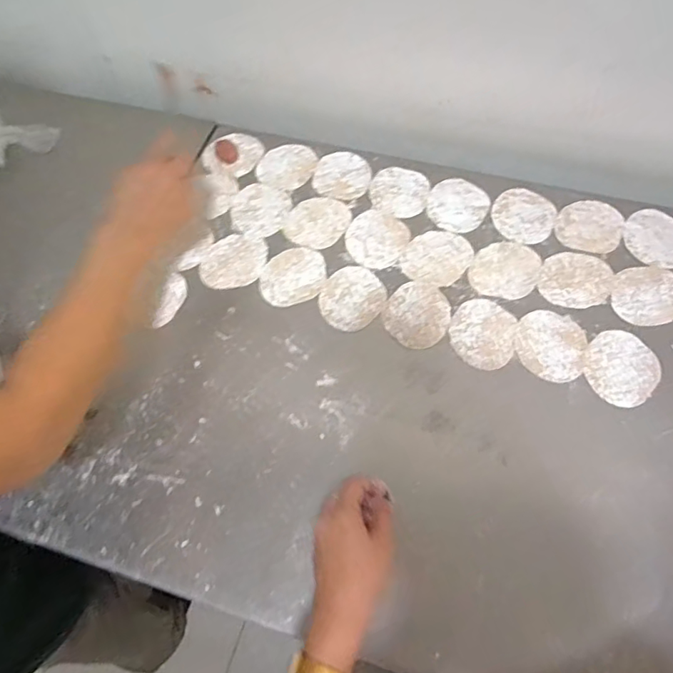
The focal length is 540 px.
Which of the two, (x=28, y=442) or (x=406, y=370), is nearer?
(x=28, y=442)

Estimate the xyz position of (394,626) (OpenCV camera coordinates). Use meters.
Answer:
(0.054, 0.270, 0.497)

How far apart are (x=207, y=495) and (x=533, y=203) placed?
21.26 inches

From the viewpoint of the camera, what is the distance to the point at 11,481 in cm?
42.2

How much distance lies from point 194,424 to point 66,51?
0.617m

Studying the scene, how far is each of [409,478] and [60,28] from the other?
810 millimetres

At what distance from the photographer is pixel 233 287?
2.253ft

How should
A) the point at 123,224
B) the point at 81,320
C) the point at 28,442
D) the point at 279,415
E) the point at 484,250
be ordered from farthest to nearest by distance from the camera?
the point at 484,250 > the point at 279,415 > the point at 123,224 > the point at 81,320 > the point at 28,442

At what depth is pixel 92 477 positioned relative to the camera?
1.918ft

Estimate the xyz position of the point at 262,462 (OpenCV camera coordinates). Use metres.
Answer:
(-0.078, 0.134, 0.578)

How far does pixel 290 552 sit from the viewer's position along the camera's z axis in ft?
1.757

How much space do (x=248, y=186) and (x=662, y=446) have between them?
607 millimetres

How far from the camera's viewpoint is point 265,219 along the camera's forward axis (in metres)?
0.733

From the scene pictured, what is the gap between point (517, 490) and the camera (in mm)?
543

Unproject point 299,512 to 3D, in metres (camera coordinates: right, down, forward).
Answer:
(-0.038, 0.179, 0.551)

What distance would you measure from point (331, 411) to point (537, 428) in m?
0.222

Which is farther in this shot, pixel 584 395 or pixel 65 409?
pixel 584 395

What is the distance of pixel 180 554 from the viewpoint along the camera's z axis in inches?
21.32

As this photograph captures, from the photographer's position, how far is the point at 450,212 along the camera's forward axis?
0.716 metres

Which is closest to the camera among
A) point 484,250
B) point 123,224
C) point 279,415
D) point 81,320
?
point 81,320

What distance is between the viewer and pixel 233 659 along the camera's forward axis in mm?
1210

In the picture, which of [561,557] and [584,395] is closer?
[561,557]

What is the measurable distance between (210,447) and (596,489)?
407mm
